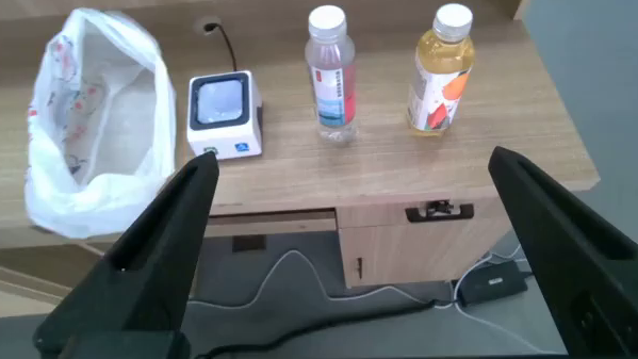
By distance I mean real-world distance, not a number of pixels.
> dist pixel (22, 21) to pixel (47, 78)?
37.0 centimeters
> Camera distance of pixel (503, 103)?
52.5 centimeters
> What's the distance to pixel (44, 289) from the camera position?
97.0 centimeters
> Depth of pixel (239, 12) minus depth of pixel (47, 78)?
19.5 centimeters
> For this image, determine the depth of pixel (22, 21).
72.4 centimeters
> camera to pixel (437, 195) distance pls
46.7 centimeters
> How far away from the viewer does pixel (628, 202) sit?
122.0 centimeters
